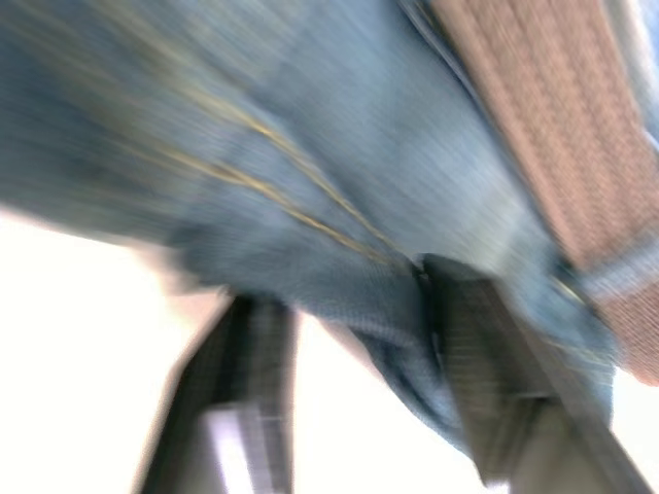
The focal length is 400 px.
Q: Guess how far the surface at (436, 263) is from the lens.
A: The camera is 81 mm from the surface at (436, 263).
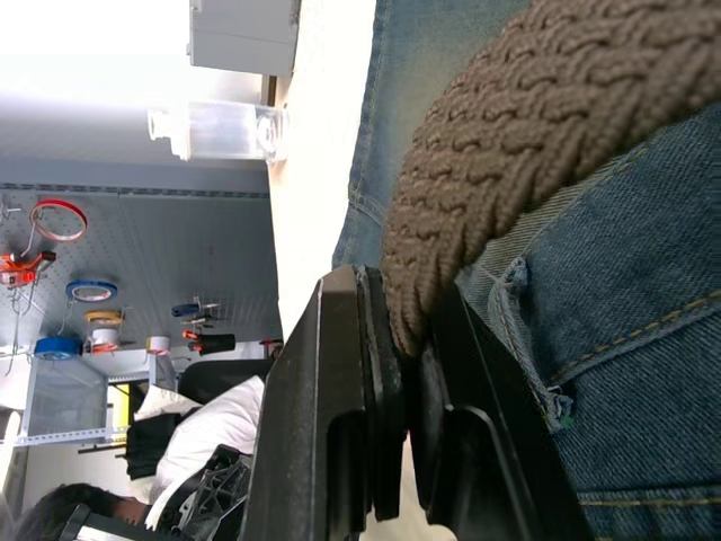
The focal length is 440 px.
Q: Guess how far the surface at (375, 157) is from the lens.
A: The camera is 331 mm from the surface at (375, 157).
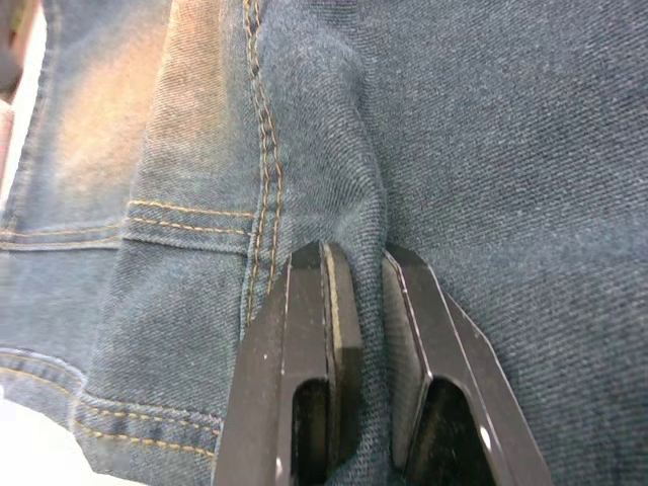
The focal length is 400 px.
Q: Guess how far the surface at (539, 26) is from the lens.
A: The camera is 92 mm from the surface at (539, 26).
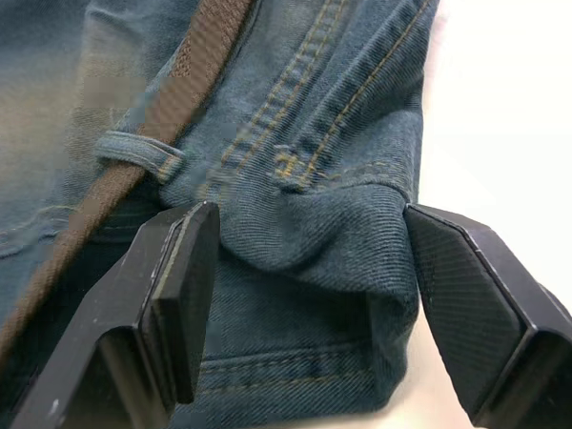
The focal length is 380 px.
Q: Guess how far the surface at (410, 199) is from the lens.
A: The camera is 96 mm from the surface at (410, 199).
